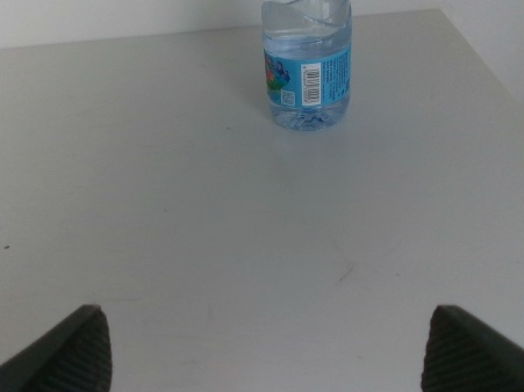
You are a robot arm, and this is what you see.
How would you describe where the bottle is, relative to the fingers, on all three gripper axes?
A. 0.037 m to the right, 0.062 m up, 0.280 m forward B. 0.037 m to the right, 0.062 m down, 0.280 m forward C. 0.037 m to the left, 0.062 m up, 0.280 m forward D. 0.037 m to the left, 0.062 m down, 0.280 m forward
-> A
